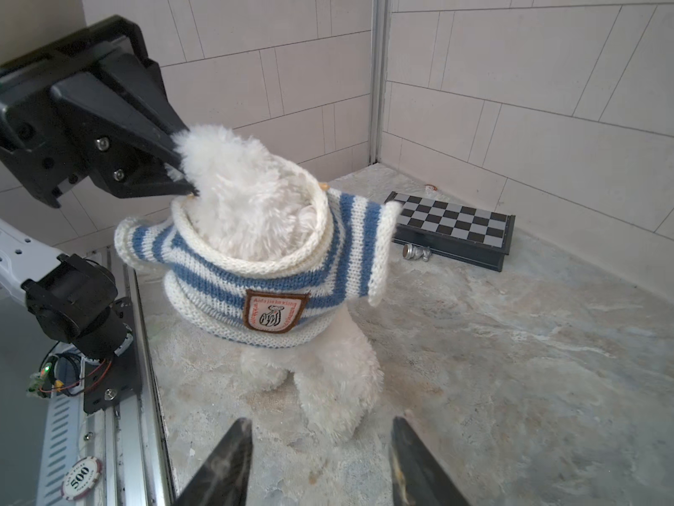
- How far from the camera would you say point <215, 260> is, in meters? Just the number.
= 0.130
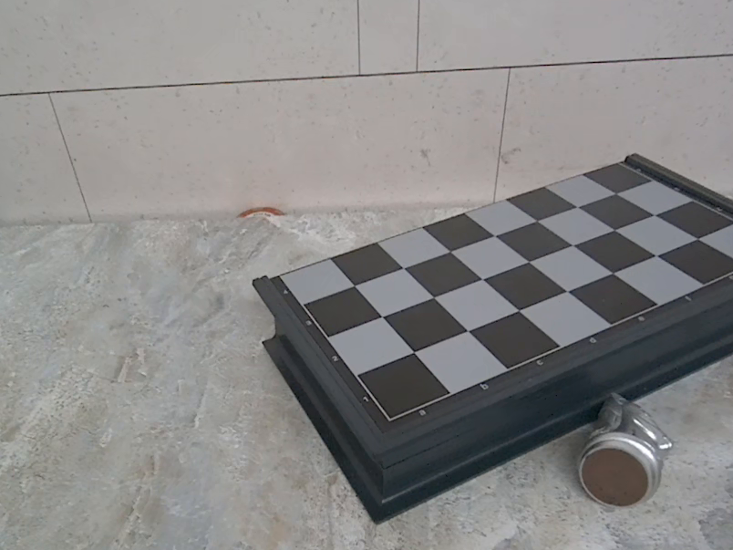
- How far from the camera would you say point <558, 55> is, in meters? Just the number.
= 0.434
